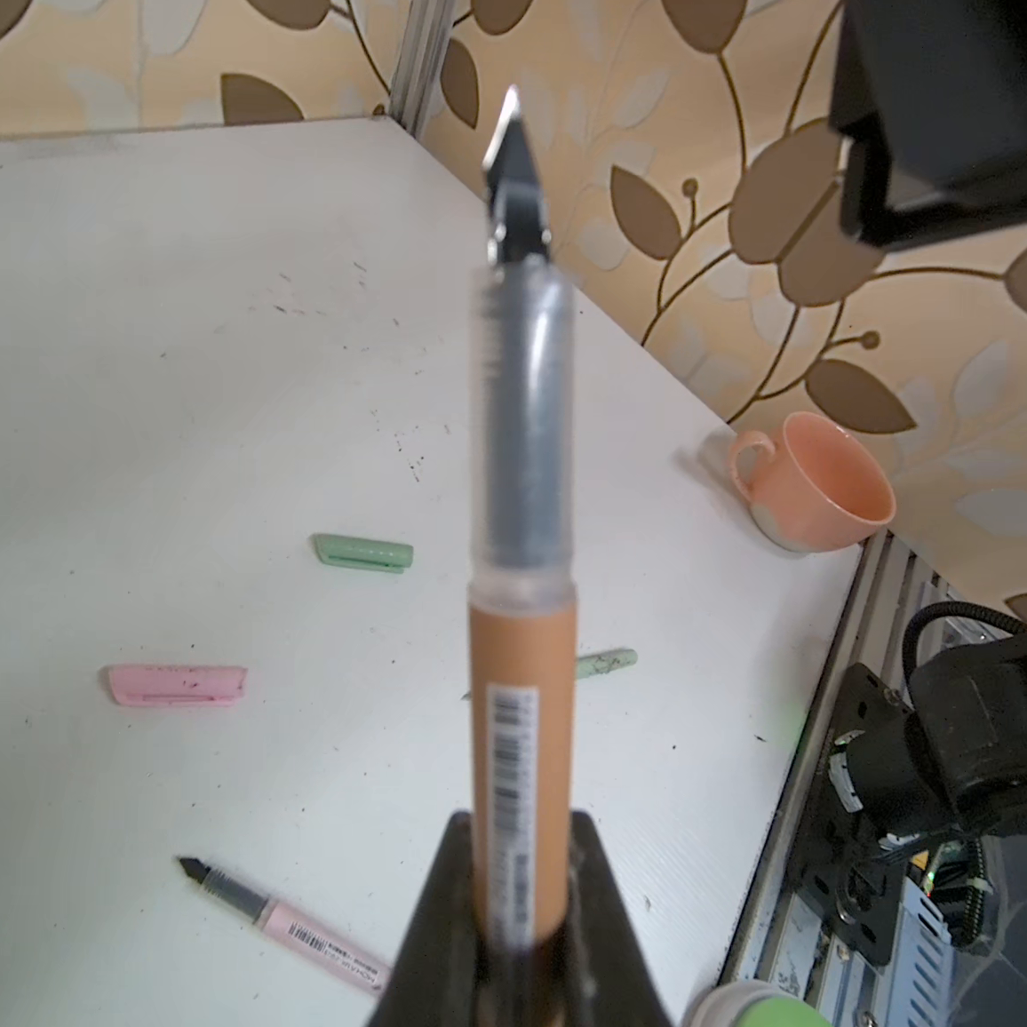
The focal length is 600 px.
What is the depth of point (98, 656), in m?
0.28
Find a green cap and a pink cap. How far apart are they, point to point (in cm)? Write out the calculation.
Green cap: pixel (363, 552), depth ≈ 36.1 cm
Pink cap: pixel (174, 688), depth ≈ 28.2 cm
Offset in the image plane ≈ 8.8 cm
Depth offset = 36.1 - 28.2 = 7.9 cm
Total distance = sqrt(offset in the image plane^2 + depth offset^2) = sqrt(8.8^2 + 7.9^2) = 11.8 cm
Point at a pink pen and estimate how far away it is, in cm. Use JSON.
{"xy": [279, 923], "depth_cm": 25.1}
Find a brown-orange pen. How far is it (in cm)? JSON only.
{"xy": [519, 696], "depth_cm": 6.3}
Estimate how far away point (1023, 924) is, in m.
0.41
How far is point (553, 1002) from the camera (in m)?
0.07
